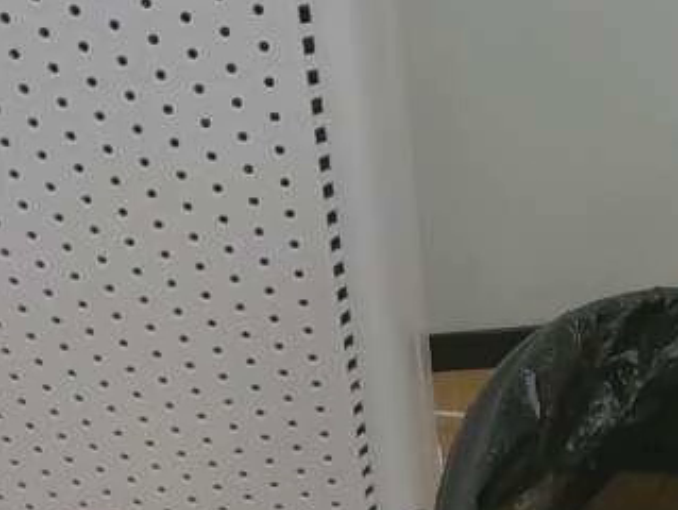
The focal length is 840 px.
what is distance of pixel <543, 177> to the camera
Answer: around 1073 mm
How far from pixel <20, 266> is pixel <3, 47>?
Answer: around 108 mm
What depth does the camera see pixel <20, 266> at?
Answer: around 444 mm
